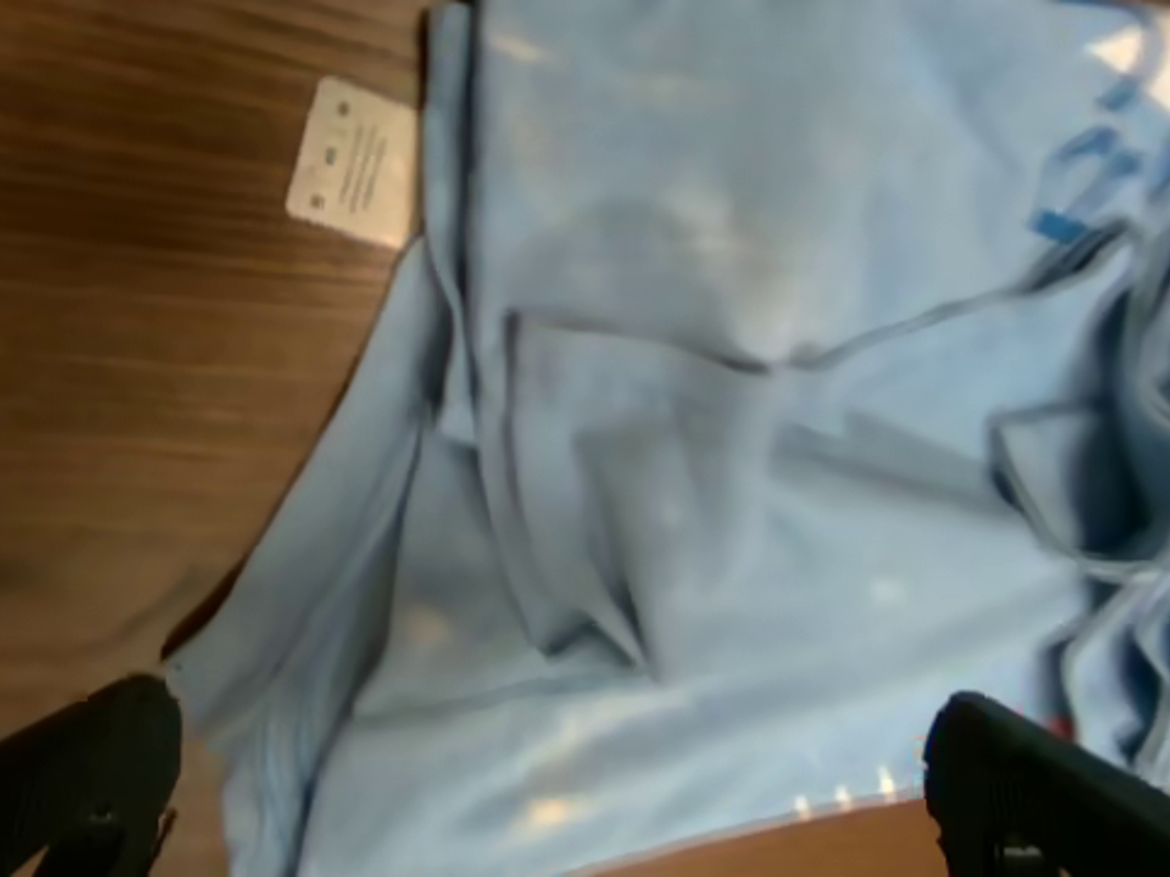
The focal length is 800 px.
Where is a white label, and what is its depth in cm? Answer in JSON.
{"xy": [354, 152], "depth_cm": 15.0}
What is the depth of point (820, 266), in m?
0.166
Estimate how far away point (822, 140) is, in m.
0.156
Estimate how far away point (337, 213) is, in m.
0.153
